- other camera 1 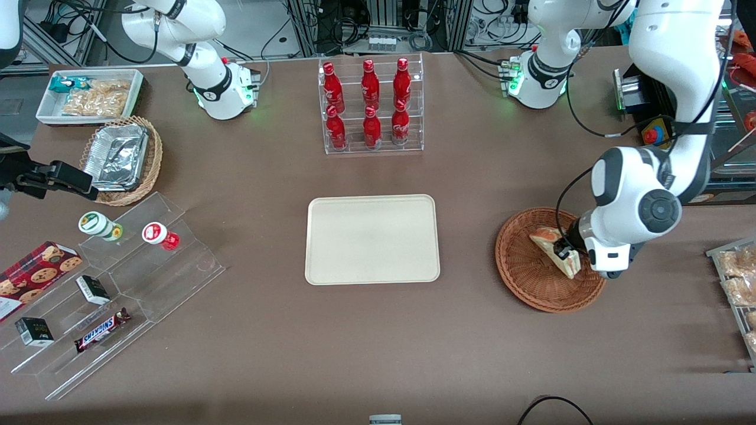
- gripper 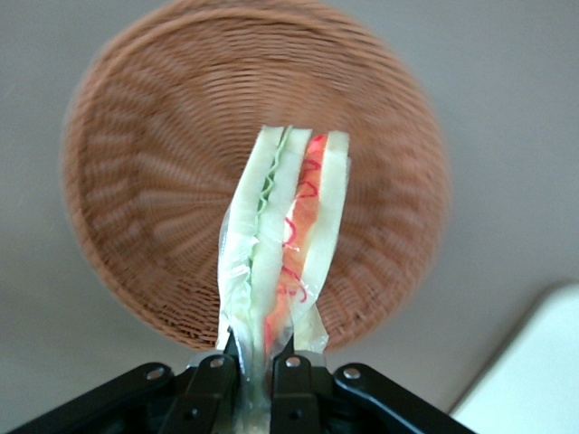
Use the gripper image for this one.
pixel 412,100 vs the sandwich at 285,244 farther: Pixel 412,100
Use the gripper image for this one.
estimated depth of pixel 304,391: 0.097m
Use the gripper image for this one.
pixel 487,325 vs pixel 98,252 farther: Pixel 487,325
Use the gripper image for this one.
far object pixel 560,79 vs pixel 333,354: Pixel 333,354
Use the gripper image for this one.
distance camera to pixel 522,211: 0.314m
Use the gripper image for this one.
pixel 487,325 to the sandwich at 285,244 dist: 0.310m
